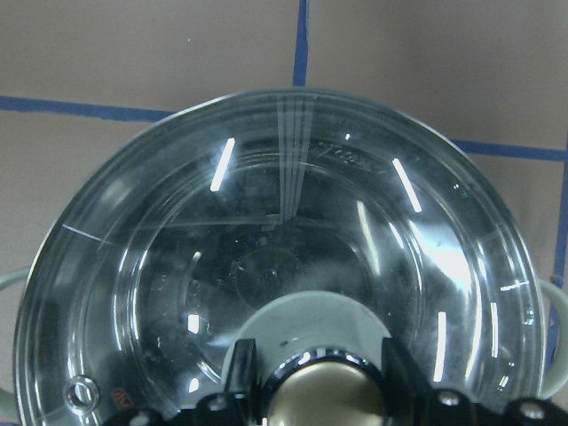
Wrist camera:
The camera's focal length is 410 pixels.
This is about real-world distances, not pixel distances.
[INFO] spatial distance pixel 414,399 to pixel 239,357: 6 cm
[INFO] pixel 17,23 z distance from camera: 29 cm
[INFO] viewer distance to pixel 292,174: 21 cm
